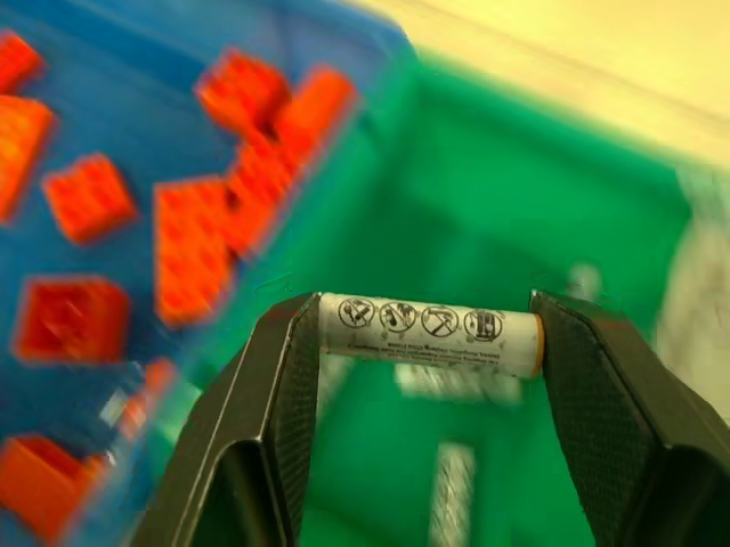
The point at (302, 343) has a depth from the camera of 8.3 cm.
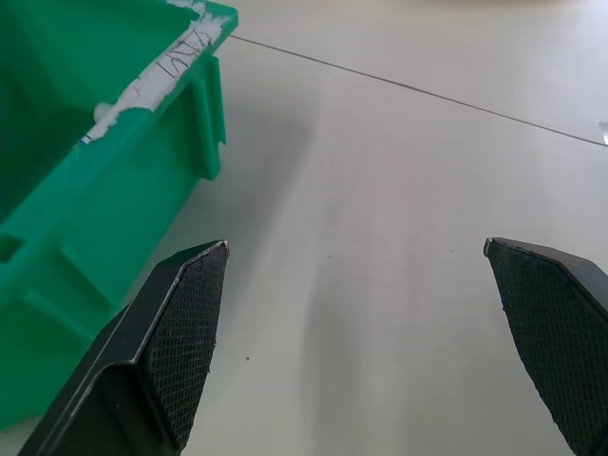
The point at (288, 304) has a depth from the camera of 15.7 cm.
